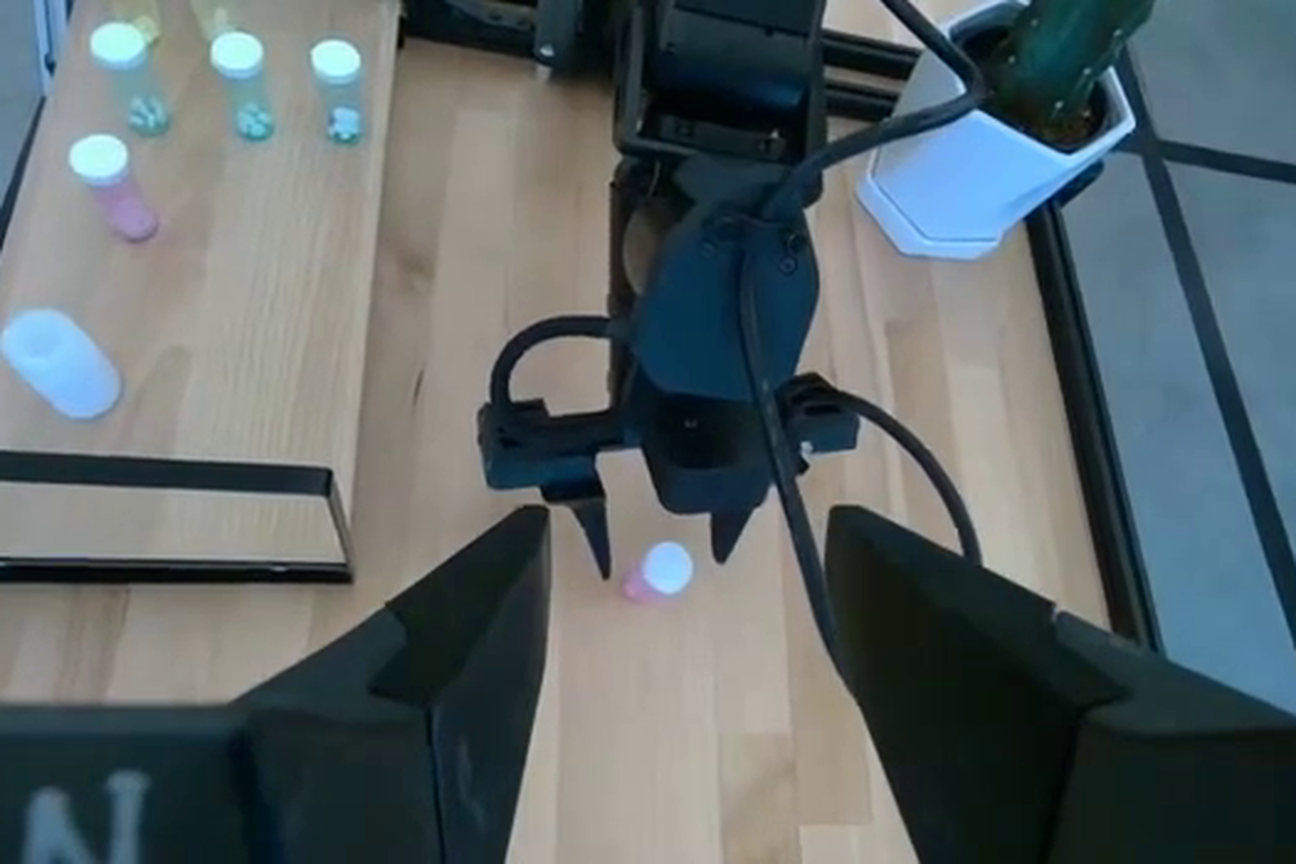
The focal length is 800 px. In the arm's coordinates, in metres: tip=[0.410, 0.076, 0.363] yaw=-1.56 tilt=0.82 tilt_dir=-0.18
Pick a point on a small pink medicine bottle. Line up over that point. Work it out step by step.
Small pink medicine bottle: pixel (99, 159)
Going straight down, the gripper lands at: (485, 724)
Offset right in the image ≈ -0.219 m
Offset up in the image ≈ 0.252 m
Image right, in the arm's axes = (cos(yaw), sin(yaw)) = (cos(-1.56), sin(-1.56)) = (0.011, -1.000)
Image up, in the arm's axes = (-sin(yaw), cos(yaw)) = (1.000, 0.011)
Move = offset right × image right + offset up × image up = -0.219 × (0.011, -1.000) + 0.252 × (1.000, 0.011) = (0.250, 0.222) m
Target = tip + move = (0.410, 0.076) + (0.250, 0.222) = (0.660, 0.298) m
Length of the move = √(0.250² + 0.222²) = 0.334 m
Lined up to begin with (within 0.02 m)? 0.334 ≥ 0.02, so no
